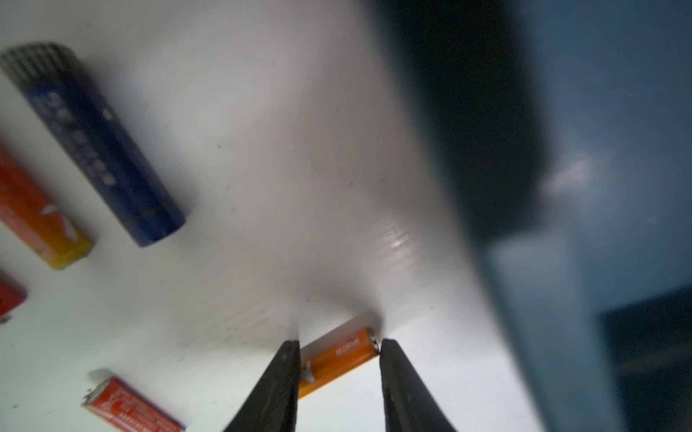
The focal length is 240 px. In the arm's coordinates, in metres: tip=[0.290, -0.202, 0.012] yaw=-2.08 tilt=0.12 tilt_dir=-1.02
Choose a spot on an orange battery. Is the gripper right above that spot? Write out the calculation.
Orange battery: pixel (336, 358)
Where the gripper would land: (343, 350)
Gap right in the picture: about -0.003 m
Gap up in the picture: about -0.004 m
Picture right, in the arm's axes = (cos(yaw), sin(yaw)) = (cos(-2.08), sin(-2.08)) = (-0.487, -0.873)
Picture up, in the arm's axes = (-sin(yaw), cos(yaw)) = (0.873, -0.487)
Move = gap right * picture right + gap up * picture up = -0.003 * (-0.487, -0.873) + (-0.004) * (0.873, -0.487) = (-0.002, 0.005) m
New position = tip + move = (0.290, -0.202) + (-0.002, 0.005) = (0.288, -0.197) m
Distance to move = sqrt((-0.002)^2 + 0.005^2) = 0.005 m
Lined up (within 0.02 m)? 0.005 < 0.02, so yes
